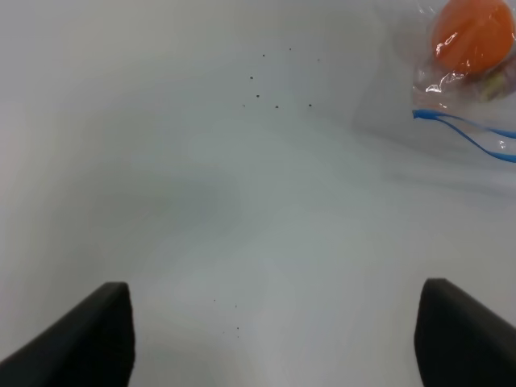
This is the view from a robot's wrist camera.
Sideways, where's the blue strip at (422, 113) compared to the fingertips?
Right by 15 cm.

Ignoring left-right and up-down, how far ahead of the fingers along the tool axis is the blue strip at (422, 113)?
36 cm.

